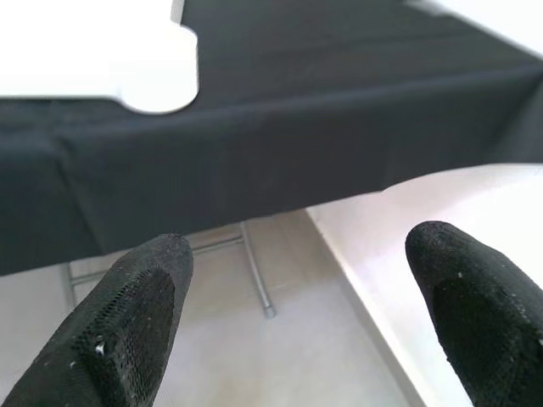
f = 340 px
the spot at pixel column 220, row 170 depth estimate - 10.9 inches
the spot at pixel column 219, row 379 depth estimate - 34.2 inches
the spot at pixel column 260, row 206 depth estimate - 12.7 inches
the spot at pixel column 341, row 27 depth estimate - 16.8 inches
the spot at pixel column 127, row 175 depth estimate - 9.7 inches
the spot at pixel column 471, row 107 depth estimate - 14.1 inches
